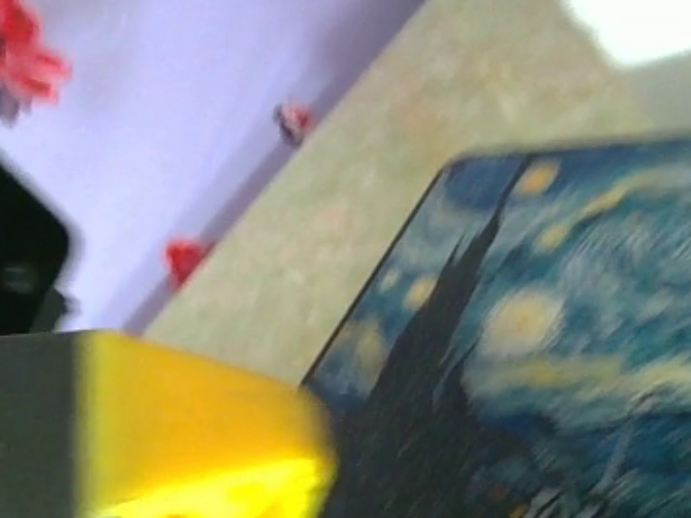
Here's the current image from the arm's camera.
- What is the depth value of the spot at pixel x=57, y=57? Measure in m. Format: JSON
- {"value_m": 0.633}
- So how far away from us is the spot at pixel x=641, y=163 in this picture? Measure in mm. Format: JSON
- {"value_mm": 271}
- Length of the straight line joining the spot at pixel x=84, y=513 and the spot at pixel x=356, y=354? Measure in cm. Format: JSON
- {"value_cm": 19.6}
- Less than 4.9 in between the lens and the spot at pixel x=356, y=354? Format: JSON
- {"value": false}
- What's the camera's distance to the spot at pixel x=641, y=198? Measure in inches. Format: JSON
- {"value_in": 10.2}
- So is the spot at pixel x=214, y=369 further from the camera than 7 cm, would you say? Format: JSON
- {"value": true}
